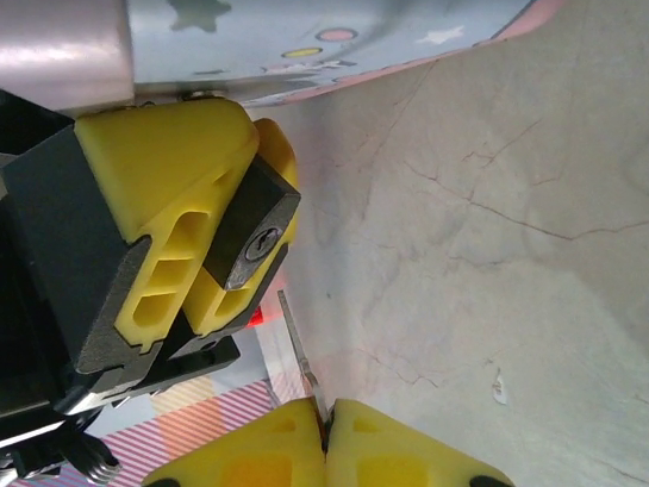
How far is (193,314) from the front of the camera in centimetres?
13.2

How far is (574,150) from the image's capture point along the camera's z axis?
8.5cm

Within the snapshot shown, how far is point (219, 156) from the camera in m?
0.105

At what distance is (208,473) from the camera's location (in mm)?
65

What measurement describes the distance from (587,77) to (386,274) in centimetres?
10.8

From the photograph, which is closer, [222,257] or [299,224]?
[222,257]

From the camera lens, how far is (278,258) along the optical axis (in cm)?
14.5

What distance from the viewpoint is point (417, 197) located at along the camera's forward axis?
14.2 centimetres

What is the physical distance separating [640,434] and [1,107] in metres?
0.196

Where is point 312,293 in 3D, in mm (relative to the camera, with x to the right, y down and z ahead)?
(-7, 31, 288)

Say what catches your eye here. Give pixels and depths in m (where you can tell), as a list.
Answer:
- padlock [253, 237]: 0.114 m
- key [297, 350]

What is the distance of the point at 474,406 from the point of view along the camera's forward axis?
142mm

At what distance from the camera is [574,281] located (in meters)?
0.093

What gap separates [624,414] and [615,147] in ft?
0.170

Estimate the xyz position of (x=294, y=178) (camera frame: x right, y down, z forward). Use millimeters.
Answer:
(-8, -18, 126)

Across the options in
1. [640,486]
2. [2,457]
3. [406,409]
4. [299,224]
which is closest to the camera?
[640,486]

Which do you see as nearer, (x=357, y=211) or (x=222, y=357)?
(x=222, y=357)

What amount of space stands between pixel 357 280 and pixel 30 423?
0.433 ft
